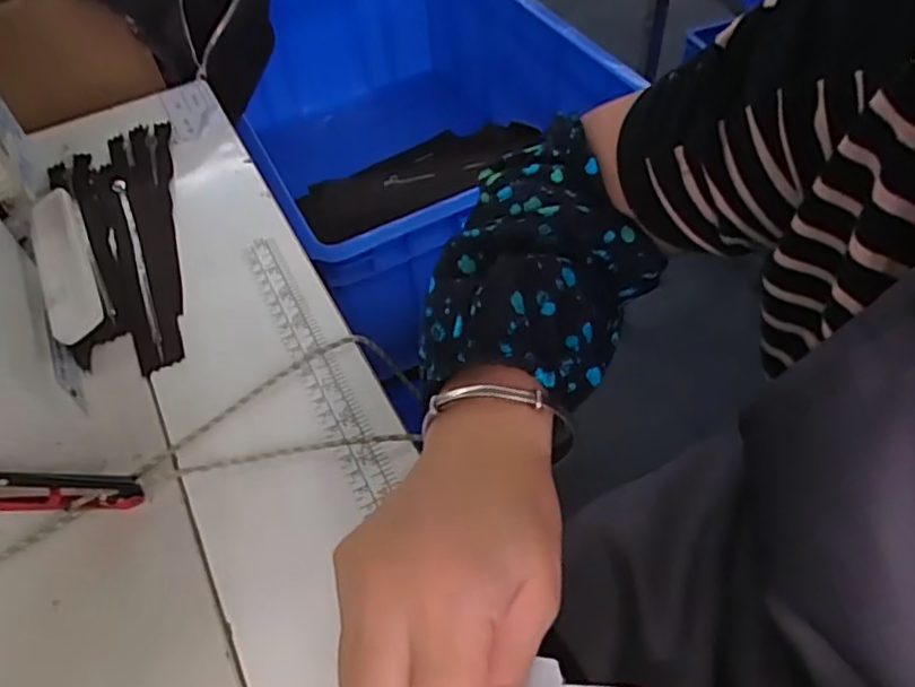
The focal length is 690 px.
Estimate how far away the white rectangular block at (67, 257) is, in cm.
35.3
